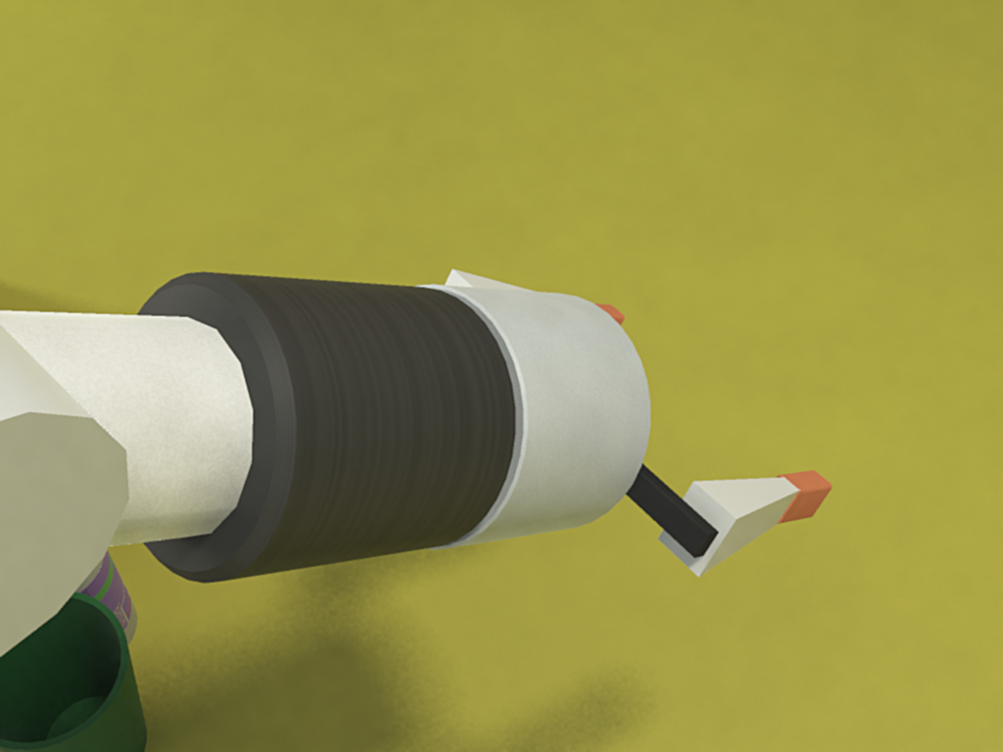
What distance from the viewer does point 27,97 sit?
879mm

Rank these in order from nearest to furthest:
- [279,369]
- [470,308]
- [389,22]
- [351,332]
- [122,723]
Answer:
[279,369], [351,332], [470,308], [122,723], [389,22]

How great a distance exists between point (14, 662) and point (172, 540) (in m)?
0.33

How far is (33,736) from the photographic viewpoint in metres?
0.59

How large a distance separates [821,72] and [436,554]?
1.601 ft

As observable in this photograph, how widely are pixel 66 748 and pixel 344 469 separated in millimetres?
319

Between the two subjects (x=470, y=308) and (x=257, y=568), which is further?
(x=470, y=308)

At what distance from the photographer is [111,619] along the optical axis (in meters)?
0.55

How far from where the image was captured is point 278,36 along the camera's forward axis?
3.037ft

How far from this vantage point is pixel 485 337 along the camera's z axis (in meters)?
0.32

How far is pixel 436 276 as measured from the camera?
791mm

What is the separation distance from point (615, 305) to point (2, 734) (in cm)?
42.6

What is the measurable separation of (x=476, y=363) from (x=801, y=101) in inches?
25.98

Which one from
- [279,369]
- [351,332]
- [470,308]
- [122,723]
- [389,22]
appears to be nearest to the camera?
[279,369]

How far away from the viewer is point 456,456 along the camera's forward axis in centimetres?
30.2

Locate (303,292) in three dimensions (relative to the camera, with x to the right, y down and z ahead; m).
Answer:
(-0.046, -0.019, 0.288)

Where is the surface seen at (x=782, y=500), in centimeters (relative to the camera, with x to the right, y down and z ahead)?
(8.9, 3.9, 39.0)

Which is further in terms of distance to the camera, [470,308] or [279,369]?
[470,308]

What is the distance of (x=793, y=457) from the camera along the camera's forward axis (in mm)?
717

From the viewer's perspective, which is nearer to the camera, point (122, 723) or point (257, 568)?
point (257, 568)

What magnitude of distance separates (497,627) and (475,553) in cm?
4.5

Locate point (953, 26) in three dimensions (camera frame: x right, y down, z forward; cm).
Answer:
(34.9, -26.9, 95.4)

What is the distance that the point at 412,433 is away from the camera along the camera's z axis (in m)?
0.29
